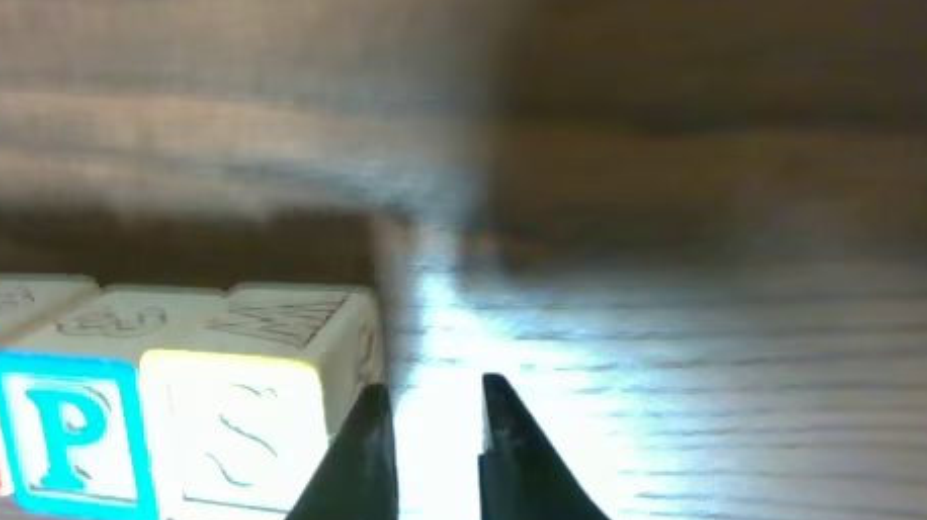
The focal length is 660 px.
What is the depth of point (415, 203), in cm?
11.7
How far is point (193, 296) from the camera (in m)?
0.125
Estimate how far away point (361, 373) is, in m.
0.113
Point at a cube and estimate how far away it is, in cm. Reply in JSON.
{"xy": [65, 383], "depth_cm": 10.6}
